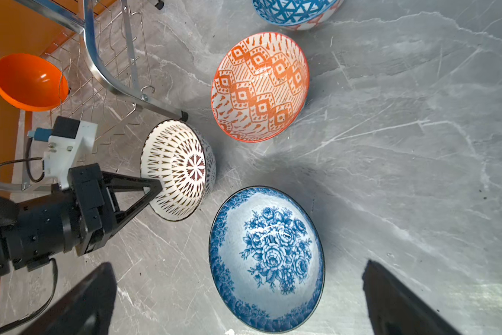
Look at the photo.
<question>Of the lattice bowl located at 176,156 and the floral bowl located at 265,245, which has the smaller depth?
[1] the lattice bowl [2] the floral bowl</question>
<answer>[2]</answer>
